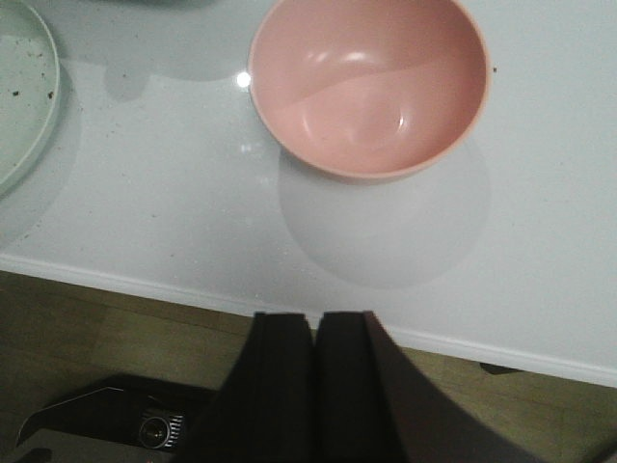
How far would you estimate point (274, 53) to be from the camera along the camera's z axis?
0.297 meters

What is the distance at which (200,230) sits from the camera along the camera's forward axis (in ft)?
0.999

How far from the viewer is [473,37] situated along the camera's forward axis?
27.3 cm

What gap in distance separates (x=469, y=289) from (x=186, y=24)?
0.270m

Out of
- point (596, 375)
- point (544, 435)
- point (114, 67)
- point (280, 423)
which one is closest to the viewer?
point (280, 423)

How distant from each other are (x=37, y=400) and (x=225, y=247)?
0.937m

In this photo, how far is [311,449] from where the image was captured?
7.1 centimetres

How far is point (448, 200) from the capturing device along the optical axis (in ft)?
1.003

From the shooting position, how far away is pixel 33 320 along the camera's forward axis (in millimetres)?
1048

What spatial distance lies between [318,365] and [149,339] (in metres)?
1.019

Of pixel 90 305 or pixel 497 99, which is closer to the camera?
pixel 497 99

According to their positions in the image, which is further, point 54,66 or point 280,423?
point 54,66

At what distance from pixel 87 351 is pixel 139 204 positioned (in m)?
0.851

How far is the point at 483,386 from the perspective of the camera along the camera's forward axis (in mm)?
978

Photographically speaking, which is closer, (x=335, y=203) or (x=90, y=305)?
(x=335, y=203)

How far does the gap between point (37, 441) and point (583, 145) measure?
2.840 feet

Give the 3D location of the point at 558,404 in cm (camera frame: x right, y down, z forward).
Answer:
(50.9, 37.1, 96.4)

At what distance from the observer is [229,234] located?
0.303 metres

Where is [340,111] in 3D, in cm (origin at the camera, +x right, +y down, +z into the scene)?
(2.3, -7.2, 31.3)

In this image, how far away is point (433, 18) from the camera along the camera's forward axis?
0.297m

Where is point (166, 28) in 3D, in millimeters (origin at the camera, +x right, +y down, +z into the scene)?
(-102, -140, 349)

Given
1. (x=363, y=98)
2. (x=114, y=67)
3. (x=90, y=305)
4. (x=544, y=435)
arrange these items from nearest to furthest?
(x=363, y=98), (x=114, y=67), (x=544, y=435), (x=90, y=305)

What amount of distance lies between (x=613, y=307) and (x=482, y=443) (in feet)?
0.878
